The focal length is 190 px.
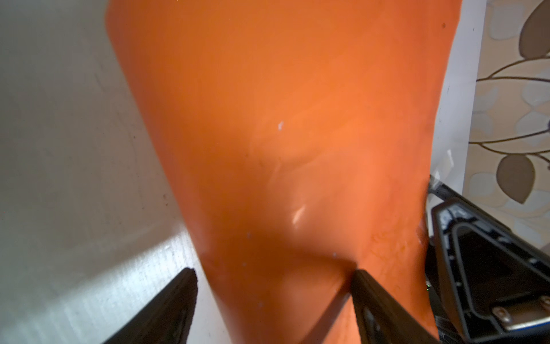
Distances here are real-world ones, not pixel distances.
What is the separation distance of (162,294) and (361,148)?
9.1cm

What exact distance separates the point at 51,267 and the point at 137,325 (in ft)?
0.205

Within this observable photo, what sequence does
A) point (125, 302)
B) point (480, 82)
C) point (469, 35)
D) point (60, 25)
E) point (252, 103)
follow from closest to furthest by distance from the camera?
1. point (252, 103)
2. point (60, 25)
3. point (125, 302)
4. point (469, 35)
5. point (480, 82)

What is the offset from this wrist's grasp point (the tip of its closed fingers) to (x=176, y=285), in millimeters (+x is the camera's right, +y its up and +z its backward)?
(-40, 7, 15)

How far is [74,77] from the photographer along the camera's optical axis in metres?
0.082

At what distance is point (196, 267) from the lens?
12.5cm

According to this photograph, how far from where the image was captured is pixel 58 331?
0.091 meters

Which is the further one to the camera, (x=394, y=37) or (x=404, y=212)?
(x=404, y=212)

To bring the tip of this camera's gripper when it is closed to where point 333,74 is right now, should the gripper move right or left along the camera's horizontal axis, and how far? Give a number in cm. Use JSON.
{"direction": "right", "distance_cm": 1.9}

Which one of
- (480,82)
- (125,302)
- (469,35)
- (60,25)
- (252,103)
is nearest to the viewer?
(252,103)

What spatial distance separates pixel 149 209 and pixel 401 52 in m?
0.131

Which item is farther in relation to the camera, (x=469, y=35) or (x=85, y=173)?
(x=469, y=35)

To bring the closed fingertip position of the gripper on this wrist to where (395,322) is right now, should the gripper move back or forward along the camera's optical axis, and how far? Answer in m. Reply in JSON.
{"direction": "back", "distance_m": 0.033}

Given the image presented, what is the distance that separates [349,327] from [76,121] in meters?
0.159

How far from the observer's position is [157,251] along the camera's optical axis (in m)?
0.110

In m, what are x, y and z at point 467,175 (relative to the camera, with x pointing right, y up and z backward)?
(0.522, -0.009, -0.515)

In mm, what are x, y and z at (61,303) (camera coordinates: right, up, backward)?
(-100, -58, -90)

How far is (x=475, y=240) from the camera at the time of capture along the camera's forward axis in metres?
0.124

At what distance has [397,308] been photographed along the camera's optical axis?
67 millimetres

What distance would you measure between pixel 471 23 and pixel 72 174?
0.581 metres

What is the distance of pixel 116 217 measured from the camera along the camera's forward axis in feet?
0.318

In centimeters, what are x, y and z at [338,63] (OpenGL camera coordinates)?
(2.0, 3.1, -5.8)

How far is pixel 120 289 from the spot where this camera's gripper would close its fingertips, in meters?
0.083

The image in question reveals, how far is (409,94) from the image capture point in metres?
0.072

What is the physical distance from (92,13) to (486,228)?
0.780 ft

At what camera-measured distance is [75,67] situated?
8.2cm

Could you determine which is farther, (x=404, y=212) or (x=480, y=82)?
(x=480, y=82)
